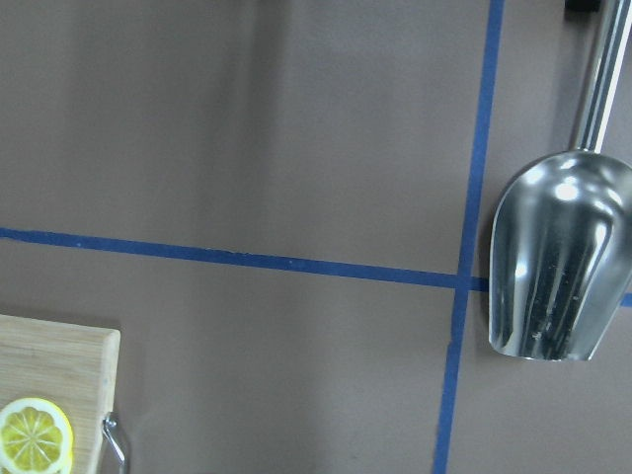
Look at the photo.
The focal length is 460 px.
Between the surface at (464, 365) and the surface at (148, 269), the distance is twenty-four centimetres.
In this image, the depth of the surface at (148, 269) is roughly thirty-four centimetres.
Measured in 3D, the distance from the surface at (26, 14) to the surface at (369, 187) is twenty-nine centimetres.
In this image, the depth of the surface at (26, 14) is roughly thirty-four centimetres.
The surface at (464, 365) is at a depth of thirty-three centimetres.
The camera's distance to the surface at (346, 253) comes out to thirty-four centimetres.
